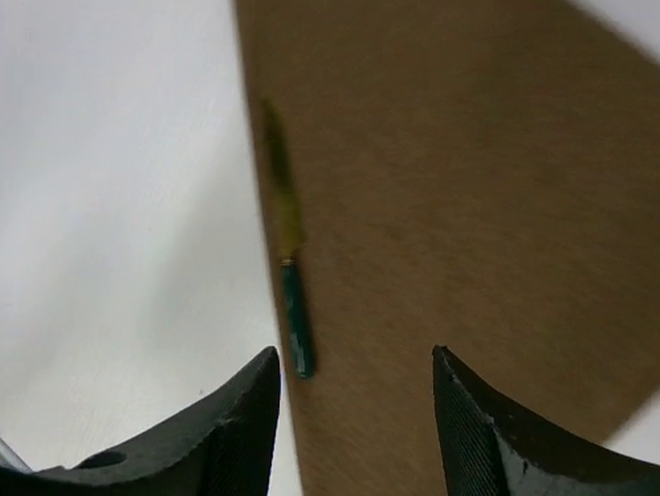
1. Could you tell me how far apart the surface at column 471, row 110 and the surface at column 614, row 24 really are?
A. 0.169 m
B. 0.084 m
B. 0.084 m
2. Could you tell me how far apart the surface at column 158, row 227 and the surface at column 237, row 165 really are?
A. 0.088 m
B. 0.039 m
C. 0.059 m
A. 0.088 m
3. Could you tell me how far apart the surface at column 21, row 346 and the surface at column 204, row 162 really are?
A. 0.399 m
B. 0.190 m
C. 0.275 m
C. 0.275 m
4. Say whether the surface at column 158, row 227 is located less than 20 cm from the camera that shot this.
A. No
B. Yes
A. No
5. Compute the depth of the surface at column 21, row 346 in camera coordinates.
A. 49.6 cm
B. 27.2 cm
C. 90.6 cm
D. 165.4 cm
A. 49.6 cm
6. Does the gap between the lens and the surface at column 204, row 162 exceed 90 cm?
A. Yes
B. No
B. No
